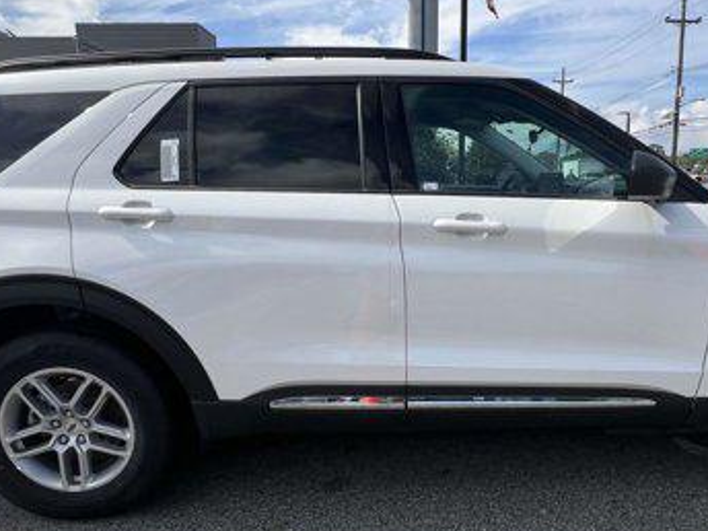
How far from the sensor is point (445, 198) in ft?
8.28

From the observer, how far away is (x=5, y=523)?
278cm

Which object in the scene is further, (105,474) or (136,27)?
(136,27)

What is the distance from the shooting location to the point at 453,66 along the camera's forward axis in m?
2.70

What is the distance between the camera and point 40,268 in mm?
2589

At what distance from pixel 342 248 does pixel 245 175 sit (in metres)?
0.49

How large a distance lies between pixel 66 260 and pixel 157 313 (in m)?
0.39

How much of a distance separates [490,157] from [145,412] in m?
1.74

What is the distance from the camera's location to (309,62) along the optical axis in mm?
2708

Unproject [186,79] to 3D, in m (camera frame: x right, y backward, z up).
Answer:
(-0.66, -2.71, 0.75)

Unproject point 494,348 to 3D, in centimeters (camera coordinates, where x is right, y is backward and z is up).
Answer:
(56, -252, -33)

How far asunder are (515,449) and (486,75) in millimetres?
1799

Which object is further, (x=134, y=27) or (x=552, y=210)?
(x=134, y=27)

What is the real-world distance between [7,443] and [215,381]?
89 centimetres

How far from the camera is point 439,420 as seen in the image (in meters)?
2.60

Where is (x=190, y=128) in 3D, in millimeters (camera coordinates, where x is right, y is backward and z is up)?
(-642, -2675, 542)

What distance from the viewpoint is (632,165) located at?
2.40 m

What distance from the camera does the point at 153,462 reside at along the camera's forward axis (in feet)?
8.89

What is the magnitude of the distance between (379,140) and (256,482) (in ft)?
5.38

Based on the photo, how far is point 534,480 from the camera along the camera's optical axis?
2877 millimetres
